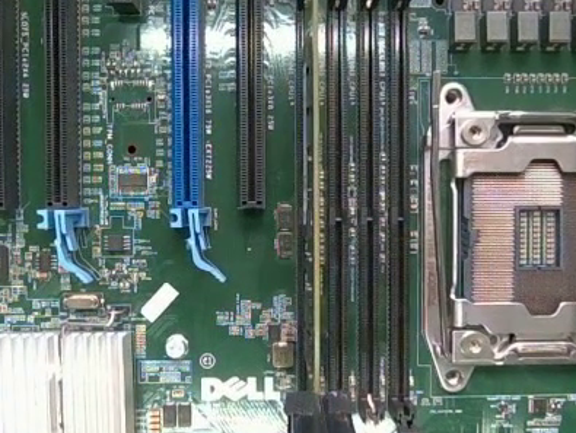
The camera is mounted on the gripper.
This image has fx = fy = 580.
- estimated depth of the thin pale-green strip at [315, 155]: 7 in
- the empty processor socket at [540, 235] camera range: 8 in
- lens-to-surface at [213, 80] distance: 7 in
- sensor-to-surface at [518, 378] distance: 8 in
- camera-to-surface at [86, 142] distance: 7 in
